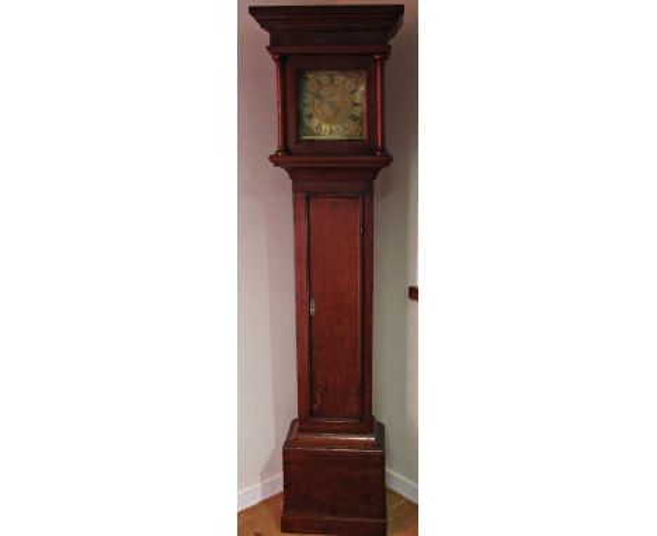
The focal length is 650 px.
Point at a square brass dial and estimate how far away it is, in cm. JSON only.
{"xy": [332, 104], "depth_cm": 238.9}
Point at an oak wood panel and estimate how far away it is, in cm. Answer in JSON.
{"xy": [336, 307], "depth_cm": 247.1}
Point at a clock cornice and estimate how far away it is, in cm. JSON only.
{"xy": [329, 24], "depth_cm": 229.6}
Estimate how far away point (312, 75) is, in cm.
238.0
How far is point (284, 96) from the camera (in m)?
2.357
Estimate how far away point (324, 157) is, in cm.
235.2
